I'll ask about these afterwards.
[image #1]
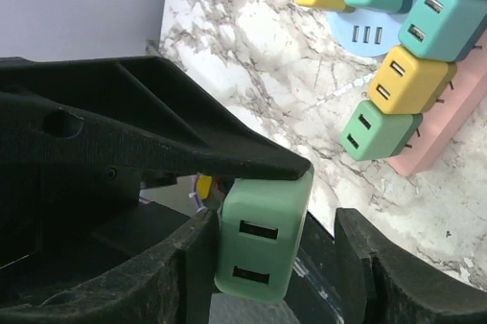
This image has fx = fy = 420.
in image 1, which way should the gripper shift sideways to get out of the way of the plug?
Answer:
left
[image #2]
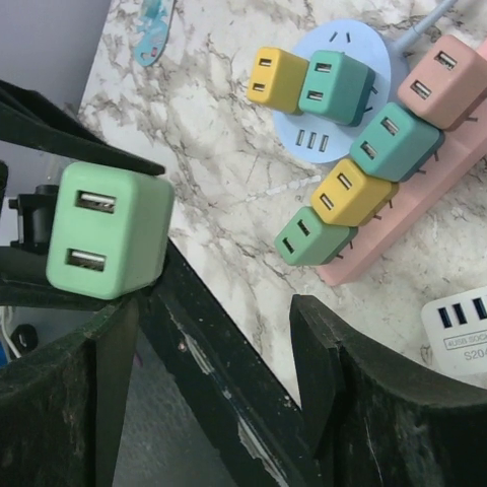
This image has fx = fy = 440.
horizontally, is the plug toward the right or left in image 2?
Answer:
left
